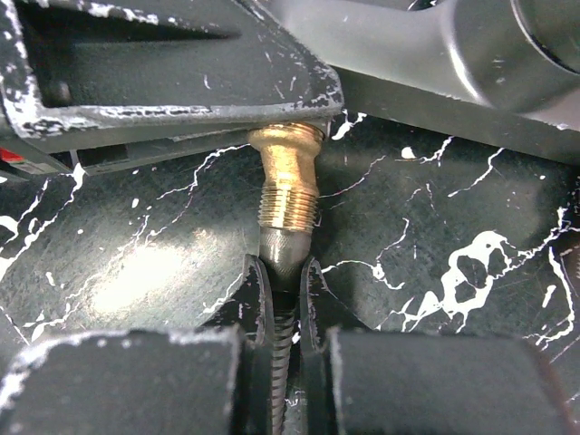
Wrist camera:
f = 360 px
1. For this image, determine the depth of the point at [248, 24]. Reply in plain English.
95 mm from the camera.
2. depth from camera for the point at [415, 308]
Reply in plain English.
About 162 mm from the camera.
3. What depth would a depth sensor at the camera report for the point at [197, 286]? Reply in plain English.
Depth: 166 mm.
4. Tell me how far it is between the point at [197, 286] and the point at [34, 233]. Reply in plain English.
I get 85 mm.
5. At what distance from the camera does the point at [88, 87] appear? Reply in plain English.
77 mm, roughly.
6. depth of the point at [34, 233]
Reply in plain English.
171 mm from the camera.
